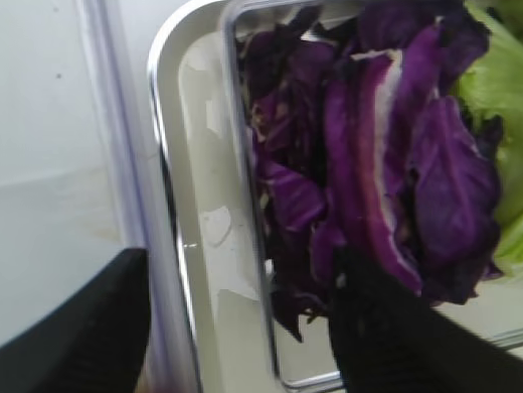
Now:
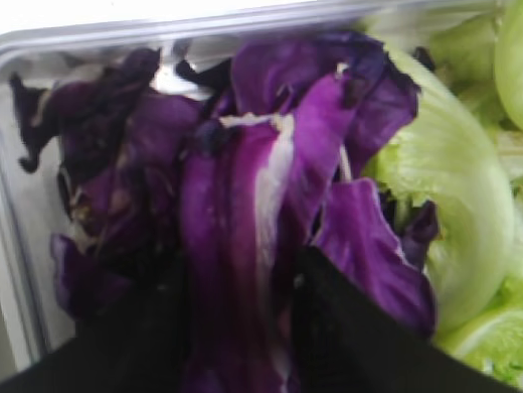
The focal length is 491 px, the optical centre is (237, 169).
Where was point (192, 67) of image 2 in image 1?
[323, 26]
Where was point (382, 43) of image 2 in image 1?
[462, 0]
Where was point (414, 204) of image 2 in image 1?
[486, 117]
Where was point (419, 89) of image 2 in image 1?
[490, 33]
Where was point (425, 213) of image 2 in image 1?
[494, 123]
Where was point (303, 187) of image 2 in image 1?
[409, 98]
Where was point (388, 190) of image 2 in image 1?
[466, 108]
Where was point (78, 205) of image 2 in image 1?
[256, 113]
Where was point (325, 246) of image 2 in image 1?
[420, 145]
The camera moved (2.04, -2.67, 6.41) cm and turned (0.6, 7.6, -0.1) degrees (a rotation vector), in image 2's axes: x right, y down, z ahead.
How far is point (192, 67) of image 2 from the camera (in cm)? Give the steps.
Same point in image 1: (323, 26)
Lens distortion: small
Without the rotation = (323, 26) rotated by (-0.6, -7.6, 0.1) degrees = (257, 34)
Disparity in x = 257 - 192 = 65 px
Pixels from centre = 257 - 237 = 20 px
Depth = (focal length * move right - pixels from centre * move ahead) / disparity = (491 * 2.04 - 20 * 6.41) / 65 = (1001.64 - 128.2) / 65 = 873.44 / 65 = 13.4 cm
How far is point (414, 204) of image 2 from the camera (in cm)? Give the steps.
Same point in image 1: (486, 117)
Lens distortion: small
Without the rotation = (486, 117) rotated by (-0.6, -7.6, 0.1) degrees = (409, 125)
Disparity in y = 125 - 204 = -79 px
Pixels from centre = 125 - 169 = -44 px
Depth = (focal length * move down - pixels from centre * move ahead) / disparity = (491 * (-2.67) - (-44) * 6.41) / (-79) = (-1310.97 - (-282.04)) / (-79) = -1028.93 / (-79) = 13.0 cm
